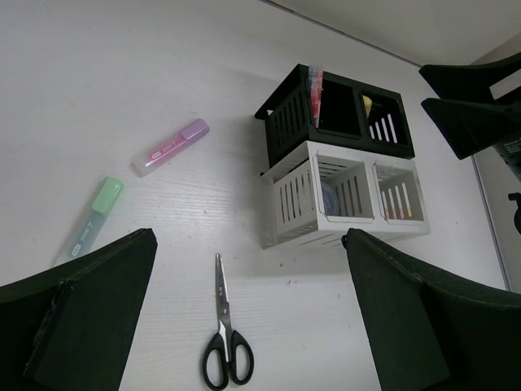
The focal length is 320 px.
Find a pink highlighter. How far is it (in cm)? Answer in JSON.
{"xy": [156, 156], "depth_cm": 40.1}
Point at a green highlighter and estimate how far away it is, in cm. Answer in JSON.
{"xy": [84, 236], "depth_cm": 33.8}
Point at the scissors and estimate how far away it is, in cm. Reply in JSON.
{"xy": [226, 340], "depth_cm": 38.3}
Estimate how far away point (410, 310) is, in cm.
8.7
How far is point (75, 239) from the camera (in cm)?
33.7
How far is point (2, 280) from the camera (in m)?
0.307
